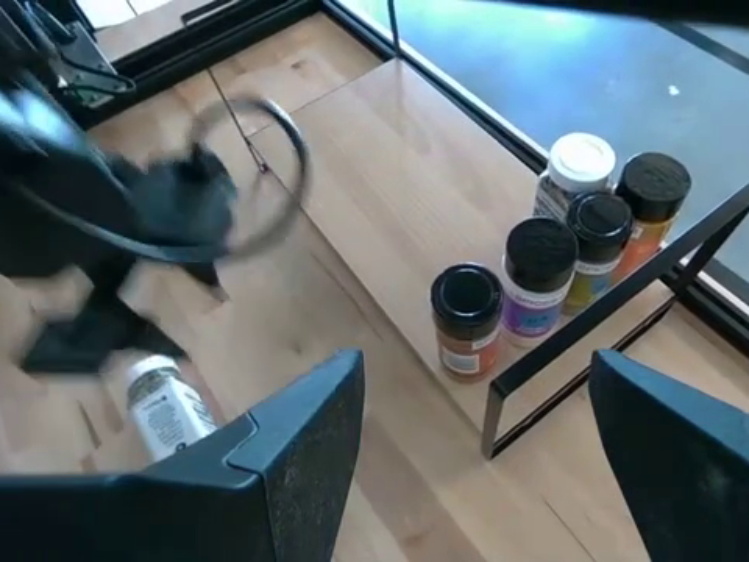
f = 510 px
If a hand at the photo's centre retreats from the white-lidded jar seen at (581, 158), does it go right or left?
left
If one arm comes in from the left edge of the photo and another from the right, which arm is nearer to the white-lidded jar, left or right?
right
